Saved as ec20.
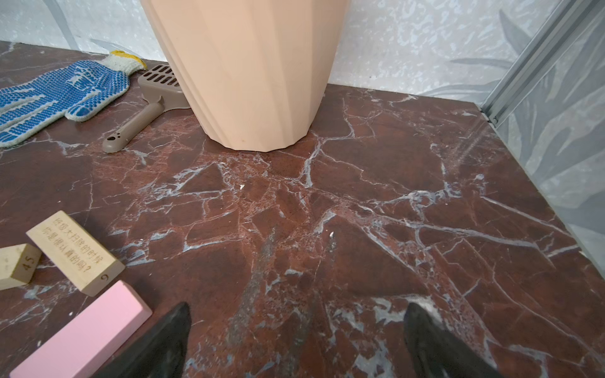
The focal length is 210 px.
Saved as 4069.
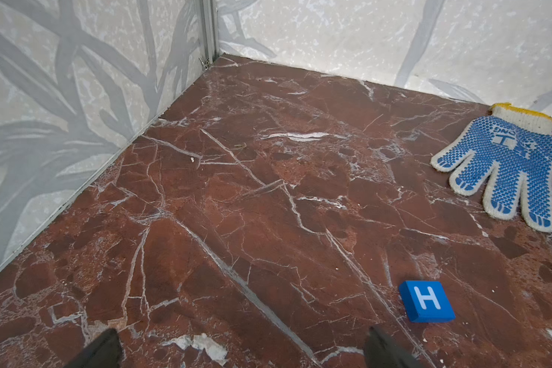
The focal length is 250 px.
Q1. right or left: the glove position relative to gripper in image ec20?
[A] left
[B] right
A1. A

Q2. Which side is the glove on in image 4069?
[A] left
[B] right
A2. B

